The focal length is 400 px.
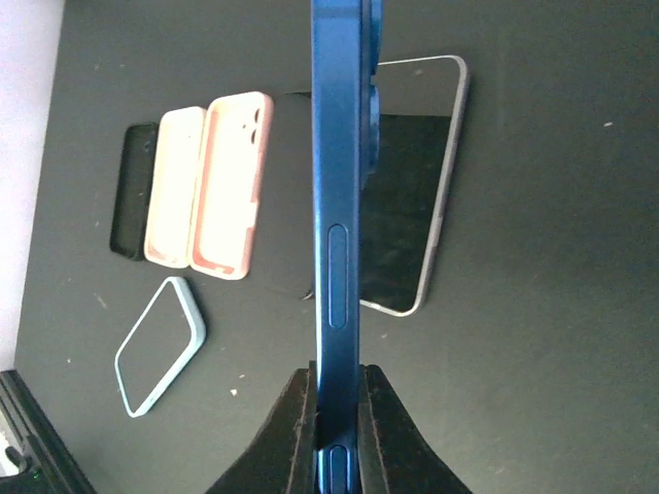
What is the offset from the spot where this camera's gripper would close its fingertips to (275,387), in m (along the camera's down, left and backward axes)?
(0.071, 0.040, -0.205)

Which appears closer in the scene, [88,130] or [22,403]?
[88,130]

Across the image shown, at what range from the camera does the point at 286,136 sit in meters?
0.30

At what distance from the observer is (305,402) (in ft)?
0.24

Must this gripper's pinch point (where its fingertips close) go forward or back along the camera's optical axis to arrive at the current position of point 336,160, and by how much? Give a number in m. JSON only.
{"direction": "back", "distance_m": 0.031}

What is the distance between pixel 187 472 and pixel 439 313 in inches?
11.42

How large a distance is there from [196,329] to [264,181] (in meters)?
0.14

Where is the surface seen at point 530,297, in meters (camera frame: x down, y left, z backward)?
(0.024, -0.100, -0.194)

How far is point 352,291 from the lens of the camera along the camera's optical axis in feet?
0.22

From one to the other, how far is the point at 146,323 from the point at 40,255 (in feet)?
1.32

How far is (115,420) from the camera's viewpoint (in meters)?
0.46

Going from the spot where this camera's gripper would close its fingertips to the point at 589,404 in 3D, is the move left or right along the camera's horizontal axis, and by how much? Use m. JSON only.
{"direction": "right", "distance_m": 0.115}

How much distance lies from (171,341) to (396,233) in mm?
249

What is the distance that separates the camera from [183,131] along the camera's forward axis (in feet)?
1.30

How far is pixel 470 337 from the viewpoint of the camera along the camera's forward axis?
21.2 centimetres

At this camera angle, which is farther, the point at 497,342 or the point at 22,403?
the point at 22,403

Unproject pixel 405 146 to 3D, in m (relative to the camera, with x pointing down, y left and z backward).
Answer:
(-0.060, -0.047, -0.236)

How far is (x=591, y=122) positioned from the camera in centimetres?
18.3

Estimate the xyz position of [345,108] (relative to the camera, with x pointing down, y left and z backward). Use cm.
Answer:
(-2.2, -0.3, -6.3)

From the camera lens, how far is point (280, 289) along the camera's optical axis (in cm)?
29.6

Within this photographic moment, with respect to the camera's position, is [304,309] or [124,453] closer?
[304,309]

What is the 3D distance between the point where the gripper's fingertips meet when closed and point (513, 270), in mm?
141

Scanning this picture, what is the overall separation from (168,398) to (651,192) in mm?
406

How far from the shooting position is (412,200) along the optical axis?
0.23 metres

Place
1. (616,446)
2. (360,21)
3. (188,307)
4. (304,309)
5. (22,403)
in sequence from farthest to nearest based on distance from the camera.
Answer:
(22,403)
(188,307)
(304,309)
(616,446)
(360,21)

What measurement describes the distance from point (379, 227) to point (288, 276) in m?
0.08

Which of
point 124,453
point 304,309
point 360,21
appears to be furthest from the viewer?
point 124,453
